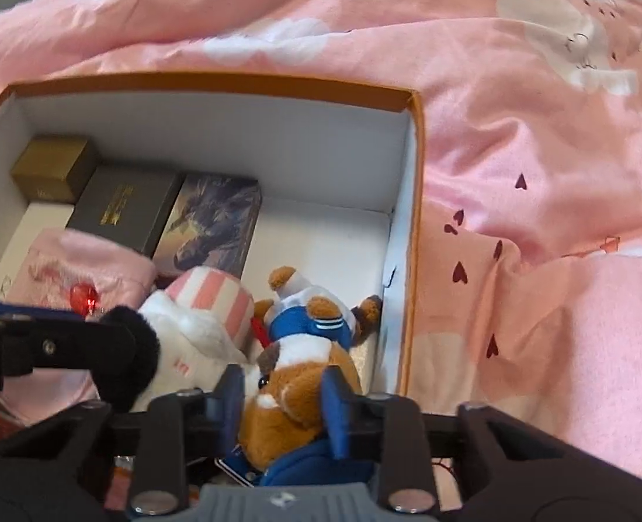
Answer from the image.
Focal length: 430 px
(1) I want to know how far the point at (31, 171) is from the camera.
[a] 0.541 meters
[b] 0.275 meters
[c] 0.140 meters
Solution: [b]
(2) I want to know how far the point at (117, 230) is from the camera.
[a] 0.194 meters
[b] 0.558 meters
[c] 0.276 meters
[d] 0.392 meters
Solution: [c]
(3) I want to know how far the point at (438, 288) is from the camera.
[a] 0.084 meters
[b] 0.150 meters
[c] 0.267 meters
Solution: [c]
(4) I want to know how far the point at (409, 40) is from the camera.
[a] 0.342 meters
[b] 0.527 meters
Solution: [a]
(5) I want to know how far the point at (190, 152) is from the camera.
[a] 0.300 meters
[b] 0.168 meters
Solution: [a]
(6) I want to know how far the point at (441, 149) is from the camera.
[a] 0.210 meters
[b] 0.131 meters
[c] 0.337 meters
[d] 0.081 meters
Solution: [c]
